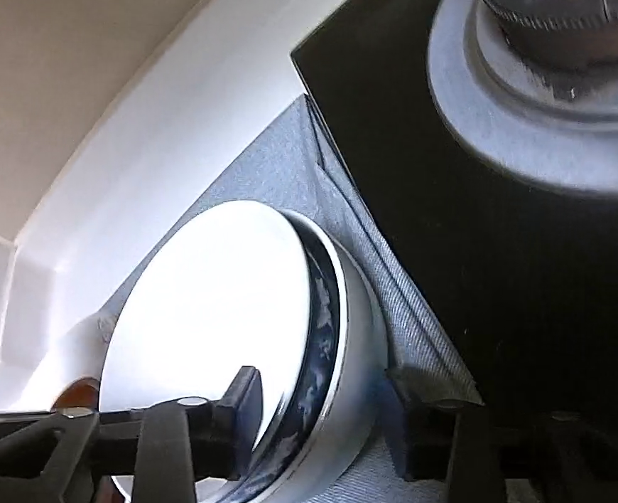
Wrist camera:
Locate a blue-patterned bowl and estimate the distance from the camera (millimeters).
[343, 346], 138mm
